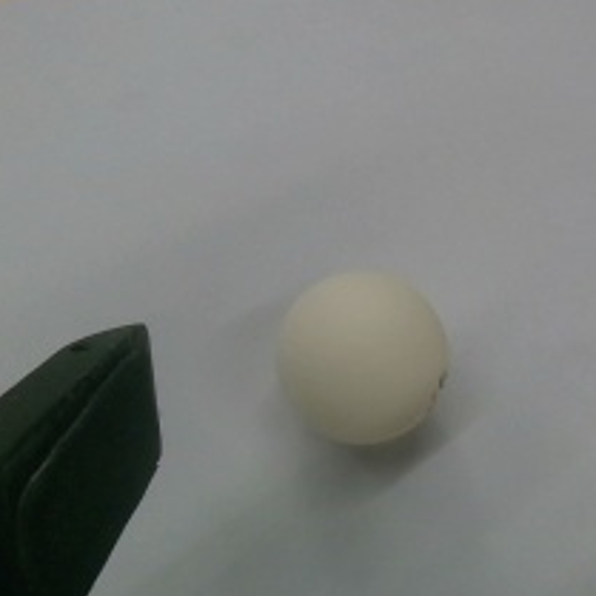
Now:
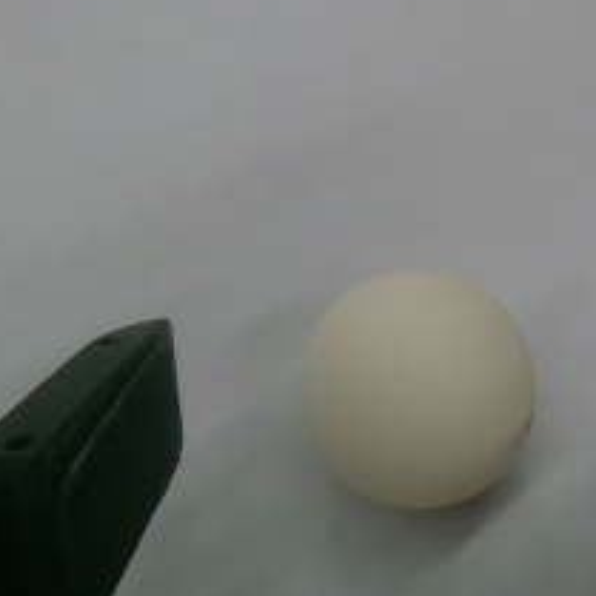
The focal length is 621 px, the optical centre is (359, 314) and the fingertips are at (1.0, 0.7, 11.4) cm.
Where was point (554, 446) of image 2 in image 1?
[476, 409]
